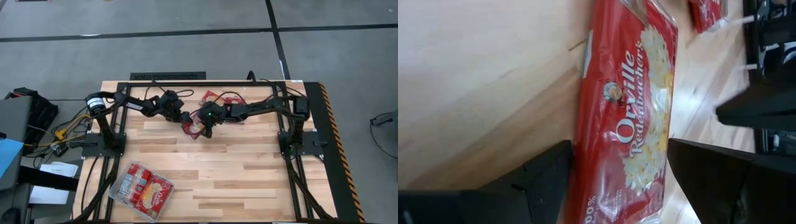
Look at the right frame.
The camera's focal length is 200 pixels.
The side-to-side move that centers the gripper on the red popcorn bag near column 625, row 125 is 5 mm right.
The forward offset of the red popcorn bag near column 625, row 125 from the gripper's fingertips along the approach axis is 11 mm.
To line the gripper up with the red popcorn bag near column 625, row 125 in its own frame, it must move 10 mm up.
